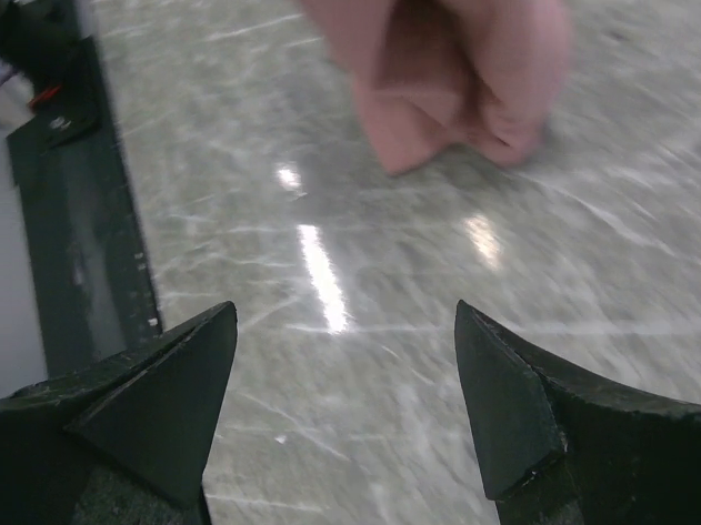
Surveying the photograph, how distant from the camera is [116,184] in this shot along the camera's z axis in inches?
16.35

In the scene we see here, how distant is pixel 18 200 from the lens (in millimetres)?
446

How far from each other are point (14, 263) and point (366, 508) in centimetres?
40.1

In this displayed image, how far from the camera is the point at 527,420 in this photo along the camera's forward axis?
0.269ft

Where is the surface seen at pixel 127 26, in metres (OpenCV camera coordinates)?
(-0.236, -0.250, 0.459)

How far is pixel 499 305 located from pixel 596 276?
65 millimetres

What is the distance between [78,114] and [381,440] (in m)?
0.426

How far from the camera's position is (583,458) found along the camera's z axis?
2.41 inches

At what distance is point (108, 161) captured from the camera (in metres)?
0.424

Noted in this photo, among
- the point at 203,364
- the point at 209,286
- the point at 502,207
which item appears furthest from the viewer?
the point at 209,286

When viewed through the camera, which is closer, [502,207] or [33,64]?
[502,207]

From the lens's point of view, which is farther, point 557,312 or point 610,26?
point 610,26

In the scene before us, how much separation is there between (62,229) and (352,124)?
296 mm

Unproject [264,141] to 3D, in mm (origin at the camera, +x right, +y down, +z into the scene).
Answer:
(-74, -106, 381)

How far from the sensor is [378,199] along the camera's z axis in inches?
13.38

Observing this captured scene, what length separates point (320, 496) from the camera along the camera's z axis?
1.010ft

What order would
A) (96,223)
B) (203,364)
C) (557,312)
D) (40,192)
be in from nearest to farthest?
1. (203,364)
2. (557,312)
3. (96,223)
4. (40,192)

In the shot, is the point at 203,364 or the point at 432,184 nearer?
the point at 203,364

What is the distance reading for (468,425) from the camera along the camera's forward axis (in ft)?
0.951

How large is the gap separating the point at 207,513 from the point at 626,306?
13.08 inches

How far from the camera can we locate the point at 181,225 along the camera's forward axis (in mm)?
388

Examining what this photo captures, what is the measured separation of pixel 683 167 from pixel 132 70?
491 millimetres

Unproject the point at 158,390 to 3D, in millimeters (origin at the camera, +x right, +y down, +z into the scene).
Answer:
(-41, 27, 93)
